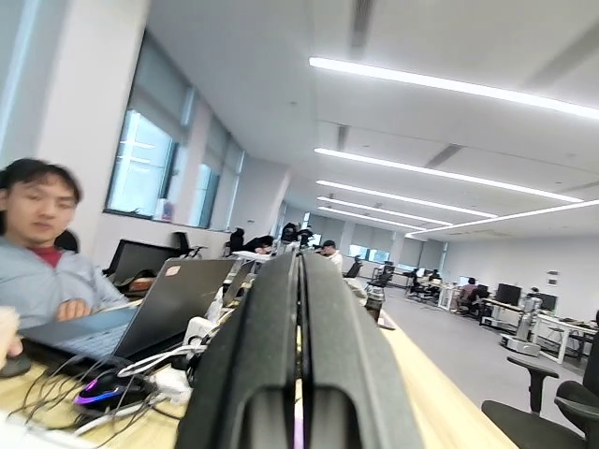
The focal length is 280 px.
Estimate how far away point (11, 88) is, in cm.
133.2
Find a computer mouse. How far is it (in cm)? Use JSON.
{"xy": [103, 395], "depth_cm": 44.9}
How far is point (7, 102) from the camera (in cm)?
133.0
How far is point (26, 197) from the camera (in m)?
0.807
